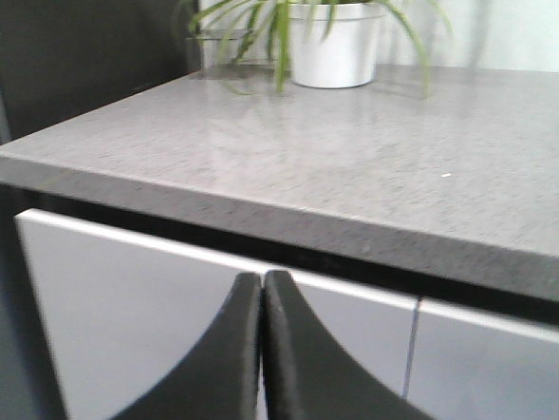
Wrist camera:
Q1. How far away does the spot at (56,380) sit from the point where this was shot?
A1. Depth: 744 mm.

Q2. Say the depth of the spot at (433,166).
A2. That's 470 mm.

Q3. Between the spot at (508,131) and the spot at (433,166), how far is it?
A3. Just about 145 mm.

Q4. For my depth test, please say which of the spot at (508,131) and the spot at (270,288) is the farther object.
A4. I'd go with the spot at (508,131).

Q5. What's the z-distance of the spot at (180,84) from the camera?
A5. About 811 mm.

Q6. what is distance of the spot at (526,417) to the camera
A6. 392 mm, roughly.

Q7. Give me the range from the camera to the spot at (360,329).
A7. The depth is 420 mm.

